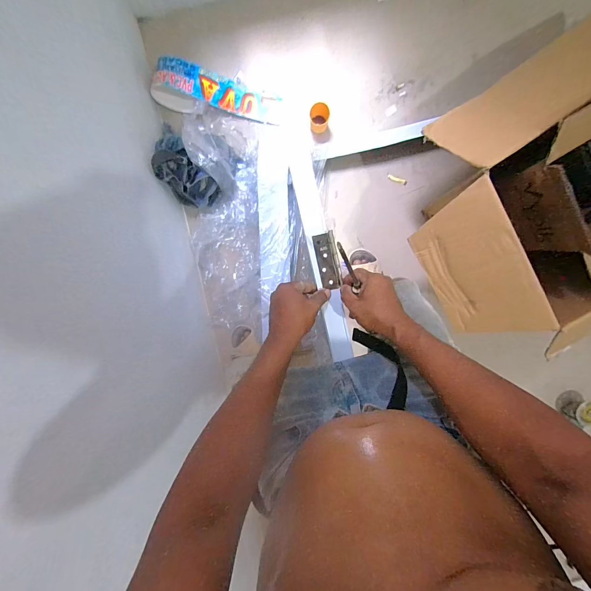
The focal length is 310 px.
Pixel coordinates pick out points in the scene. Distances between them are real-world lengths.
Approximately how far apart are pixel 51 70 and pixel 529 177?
1008 mm

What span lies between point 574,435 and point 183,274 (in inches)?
36.67

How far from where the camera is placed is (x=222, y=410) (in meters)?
0.369

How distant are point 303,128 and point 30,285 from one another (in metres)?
0.879

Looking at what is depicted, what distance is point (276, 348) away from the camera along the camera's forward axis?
0.414 m

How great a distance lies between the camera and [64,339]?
490 millimetres

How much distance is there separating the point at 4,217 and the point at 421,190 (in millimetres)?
1051

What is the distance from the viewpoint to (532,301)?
68.5 centimetres

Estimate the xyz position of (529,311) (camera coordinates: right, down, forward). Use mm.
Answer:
(528, 36, 697)

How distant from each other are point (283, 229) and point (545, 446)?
862mm

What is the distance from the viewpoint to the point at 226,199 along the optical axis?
103.9 cm

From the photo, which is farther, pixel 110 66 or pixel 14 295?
pixel 110 66

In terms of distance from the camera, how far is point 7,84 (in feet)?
1.500

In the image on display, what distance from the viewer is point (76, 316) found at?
1.708 feet

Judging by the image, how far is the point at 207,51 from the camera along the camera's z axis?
3.321ft

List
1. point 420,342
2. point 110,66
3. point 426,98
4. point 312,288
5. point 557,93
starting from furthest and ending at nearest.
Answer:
point 426,98 → point 110,66 → point 557,93 → point 312,288 → point 420,342

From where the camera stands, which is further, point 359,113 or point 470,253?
point 359,113

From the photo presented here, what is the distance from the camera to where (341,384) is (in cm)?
49.8

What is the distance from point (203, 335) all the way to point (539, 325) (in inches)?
37.02

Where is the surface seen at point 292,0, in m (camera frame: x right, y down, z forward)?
(-0.009, -0.924, 0.965)

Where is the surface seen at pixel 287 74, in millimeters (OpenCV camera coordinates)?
(-25, -715, 996)

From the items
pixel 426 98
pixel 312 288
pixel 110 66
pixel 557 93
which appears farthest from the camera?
pixel 426 98

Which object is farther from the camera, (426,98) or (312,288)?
(426,98)
